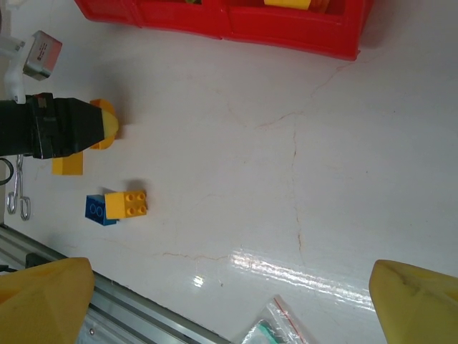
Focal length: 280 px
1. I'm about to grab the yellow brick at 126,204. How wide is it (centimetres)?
3.0 cm.
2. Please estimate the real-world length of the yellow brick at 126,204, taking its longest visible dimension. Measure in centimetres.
4.8 cm.
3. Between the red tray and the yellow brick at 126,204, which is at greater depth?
The yellow brick.
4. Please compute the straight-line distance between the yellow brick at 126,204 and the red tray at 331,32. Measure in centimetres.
27.3 cm.
